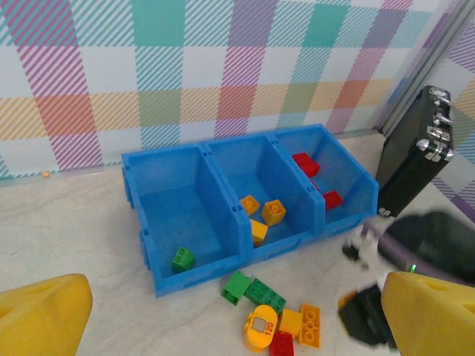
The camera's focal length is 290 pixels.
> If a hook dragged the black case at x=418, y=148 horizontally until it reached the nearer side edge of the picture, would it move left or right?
Right
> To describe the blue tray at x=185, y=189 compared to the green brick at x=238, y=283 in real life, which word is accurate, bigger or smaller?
Bigger
